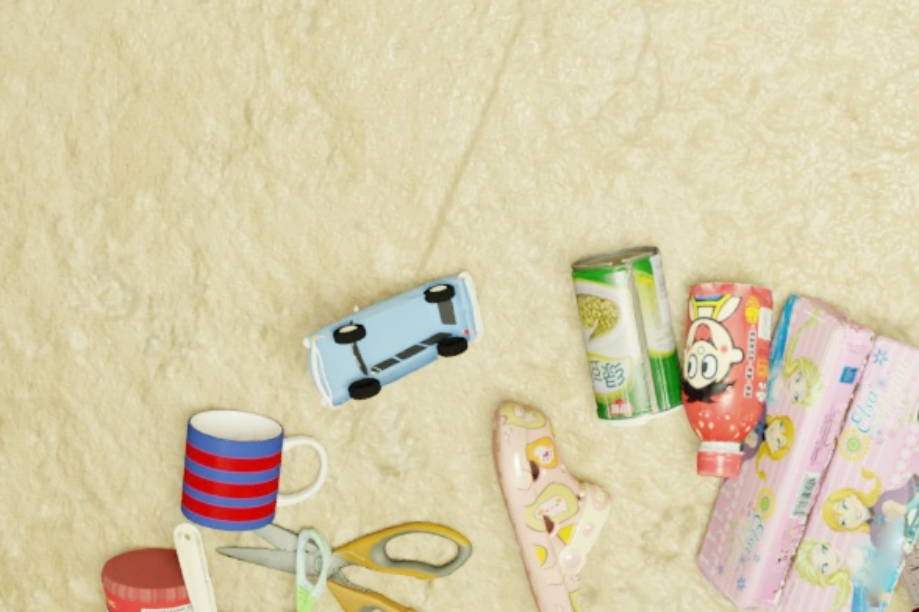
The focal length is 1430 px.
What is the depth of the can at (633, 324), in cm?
105.0
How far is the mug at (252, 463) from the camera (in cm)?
114.7
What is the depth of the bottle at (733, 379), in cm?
103.3
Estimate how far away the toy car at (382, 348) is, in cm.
105.4
